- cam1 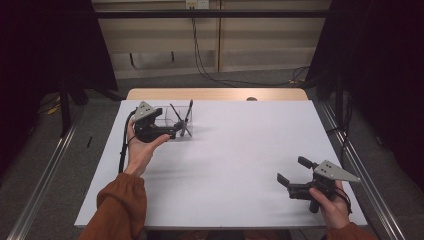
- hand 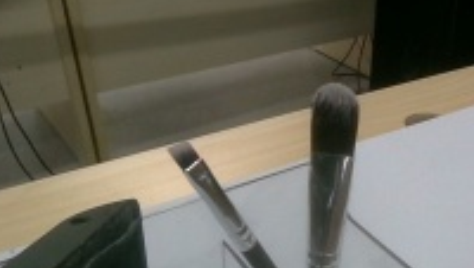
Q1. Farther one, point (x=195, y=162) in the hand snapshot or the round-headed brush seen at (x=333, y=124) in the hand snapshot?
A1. the round-headed brush seen at (x=333, y=124) in the hand snapshot

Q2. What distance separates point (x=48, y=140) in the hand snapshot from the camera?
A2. 170.5 cm

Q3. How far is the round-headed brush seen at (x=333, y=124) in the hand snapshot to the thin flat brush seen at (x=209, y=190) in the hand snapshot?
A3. 6.2 cm

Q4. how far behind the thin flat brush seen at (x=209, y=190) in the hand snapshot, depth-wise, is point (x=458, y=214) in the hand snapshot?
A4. 18.3 cm

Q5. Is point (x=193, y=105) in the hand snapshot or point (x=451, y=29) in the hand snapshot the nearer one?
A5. point (x=451, y=29) in the hand snapshot

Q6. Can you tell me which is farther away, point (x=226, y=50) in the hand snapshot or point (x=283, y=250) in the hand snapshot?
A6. point (x=226, y=50) in the hand snapshot

